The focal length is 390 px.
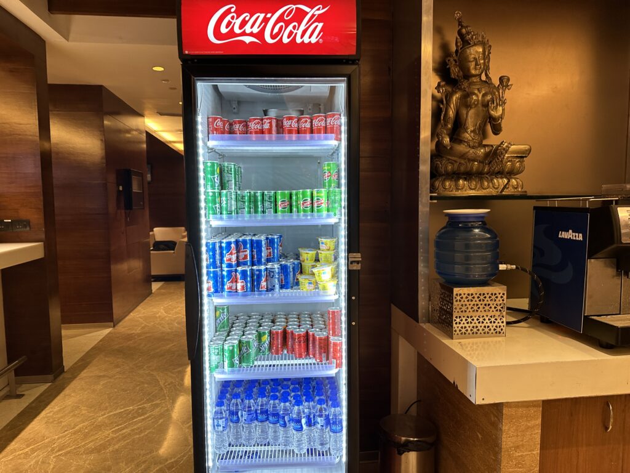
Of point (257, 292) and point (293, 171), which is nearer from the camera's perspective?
point (257, 292)

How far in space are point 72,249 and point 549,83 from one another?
205 inches

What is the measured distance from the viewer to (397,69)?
6.63 ft

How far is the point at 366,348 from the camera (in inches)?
89.1

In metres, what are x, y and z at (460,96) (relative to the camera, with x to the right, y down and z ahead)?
(0.72, -0.69, 1.92)

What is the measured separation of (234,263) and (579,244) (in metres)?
1.44

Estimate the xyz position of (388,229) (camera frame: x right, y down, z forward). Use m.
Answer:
(0.42, -0.04, 2.21)

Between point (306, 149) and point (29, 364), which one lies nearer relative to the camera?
point (306, 149)

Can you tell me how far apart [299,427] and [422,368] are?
72 centimetres

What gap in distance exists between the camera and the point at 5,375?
10.2 ft

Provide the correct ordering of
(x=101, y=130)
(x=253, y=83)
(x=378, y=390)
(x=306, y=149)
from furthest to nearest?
(x=101, y=130) > (x=378, y=390) > (x=306, y=149) > (x=253, y=83)

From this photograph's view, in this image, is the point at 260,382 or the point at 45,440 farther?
the point at 45,440

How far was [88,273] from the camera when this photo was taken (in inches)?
192

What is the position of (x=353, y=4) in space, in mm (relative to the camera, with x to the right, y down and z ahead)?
(150, -905, 1518)

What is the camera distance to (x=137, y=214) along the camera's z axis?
20.0ft

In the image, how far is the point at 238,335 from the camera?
1.85 m

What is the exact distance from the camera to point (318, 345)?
182 cm

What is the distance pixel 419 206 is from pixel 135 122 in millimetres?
5468

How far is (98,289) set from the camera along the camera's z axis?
16.0 ft

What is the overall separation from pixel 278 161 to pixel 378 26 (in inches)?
36.3

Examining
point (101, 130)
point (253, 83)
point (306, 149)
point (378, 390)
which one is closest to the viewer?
point (253, 83)

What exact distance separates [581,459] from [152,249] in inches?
308

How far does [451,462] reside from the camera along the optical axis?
1718 millimetres
